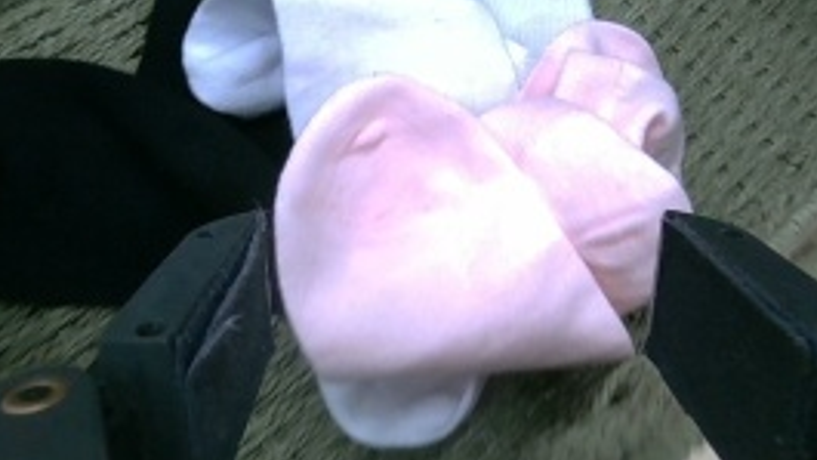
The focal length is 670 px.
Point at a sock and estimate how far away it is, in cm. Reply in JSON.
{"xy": [439, 291], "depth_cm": 17.6}
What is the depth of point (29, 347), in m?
0.212
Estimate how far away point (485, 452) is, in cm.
22.1
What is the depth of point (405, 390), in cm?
19.0
